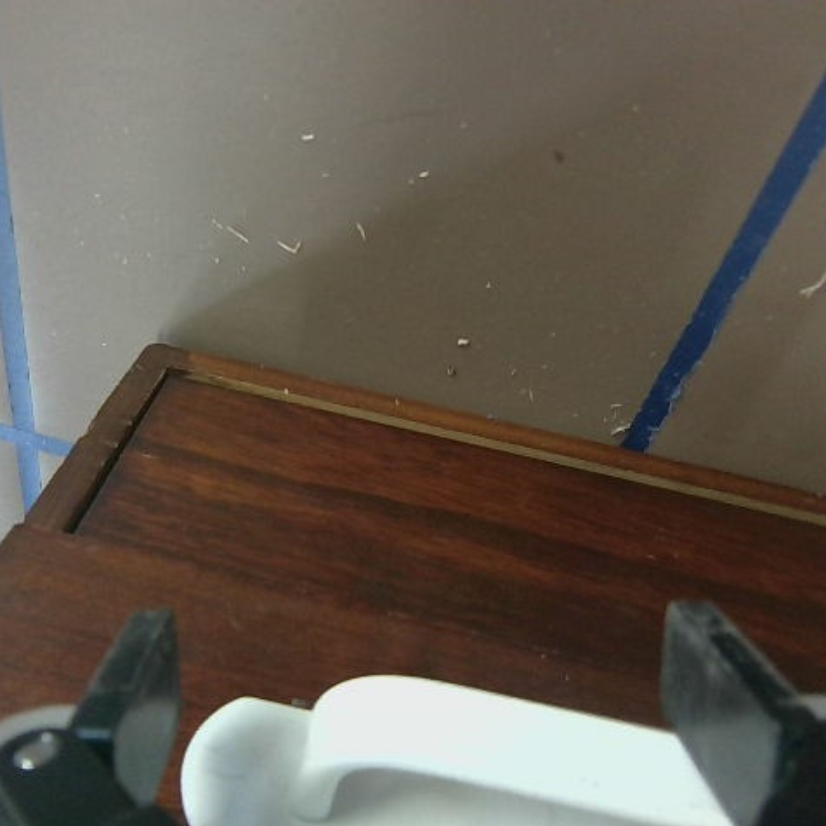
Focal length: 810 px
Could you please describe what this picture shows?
A gripper's two dark fingers are on either side of a white handle-like piece above a dark reddish-brown wooden object, which rests on a grey surface marked with blue lines and scattered with small pale bits.
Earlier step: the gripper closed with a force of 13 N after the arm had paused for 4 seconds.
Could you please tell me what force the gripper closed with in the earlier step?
The gripper closed with a force of 13 N.
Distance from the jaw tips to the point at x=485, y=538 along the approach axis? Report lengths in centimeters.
9.6 cm more.
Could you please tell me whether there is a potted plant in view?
No, there is no potted plant in view.
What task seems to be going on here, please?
The gripper seems to be reaching for the white handle on the wooden object.
